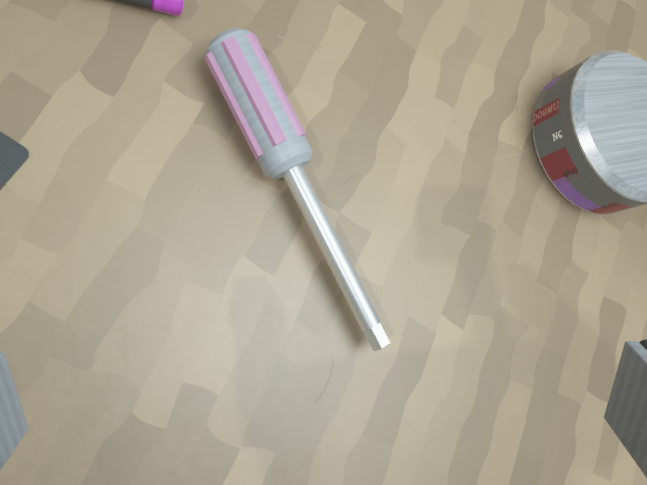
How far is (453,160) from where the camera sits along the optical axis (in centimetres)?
26.7

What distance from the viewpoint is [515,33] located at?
0.301m

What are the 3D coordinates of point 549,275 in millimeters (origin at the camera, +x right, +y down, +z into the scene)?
(120, 18, 277)

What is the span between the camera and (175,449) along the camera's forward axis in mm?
193

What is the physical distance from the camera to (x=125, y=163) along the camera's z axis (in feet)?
0.676

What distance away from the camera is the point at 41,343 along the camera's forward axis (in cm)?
18.4

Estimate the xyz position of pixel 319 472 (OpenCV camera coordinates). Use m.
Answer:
(-0.002, 0.094, 0.211)

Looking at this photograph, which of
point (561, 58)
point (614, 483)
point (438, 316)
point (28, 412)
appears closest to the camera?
point (28, 412)

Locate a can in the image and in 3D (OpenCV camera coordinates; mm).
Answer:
(600,133), at (139, -55, 260)

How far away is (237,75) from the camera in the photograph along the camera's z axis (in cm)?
20.8

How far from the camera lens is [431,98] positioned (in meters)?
0.269

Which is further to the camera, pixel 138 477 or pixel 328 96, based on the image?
pixel 328 96

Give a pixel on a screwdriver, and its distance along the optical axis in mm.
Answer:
[284,154], 208 mm

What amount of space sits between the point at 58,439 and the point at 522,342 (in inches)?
8.27

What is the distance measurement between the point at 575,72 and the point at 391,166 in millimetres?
111

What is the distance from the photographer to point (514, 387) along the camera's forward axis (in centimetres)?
25.5

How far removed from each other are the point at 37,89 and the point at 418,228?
172 millimetres

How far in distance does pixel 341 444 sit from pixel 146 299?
100 millimetres

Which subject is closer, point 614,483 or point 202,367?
point 202,367
